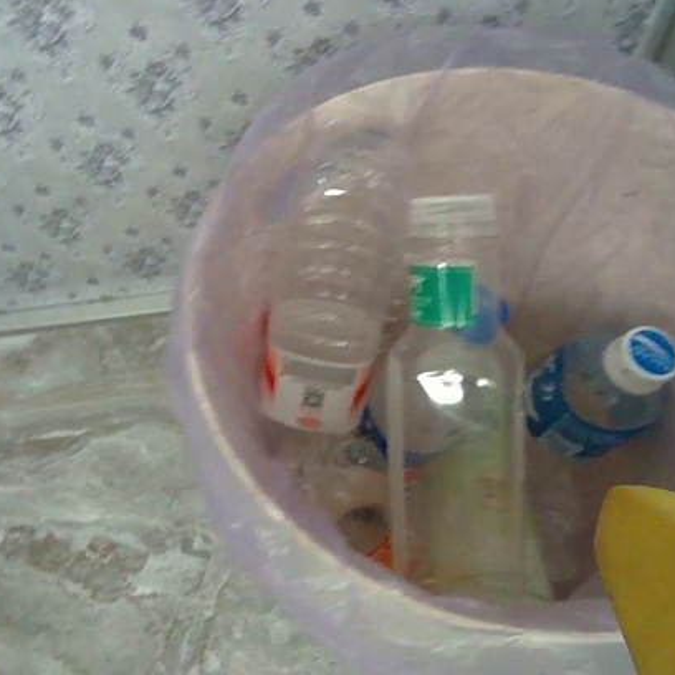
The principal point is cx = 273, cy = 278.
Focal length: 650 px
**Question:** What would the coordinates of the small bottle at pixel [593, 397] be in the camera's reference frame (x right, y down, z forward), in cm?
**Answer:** (18.1, 6.7, 36.3)

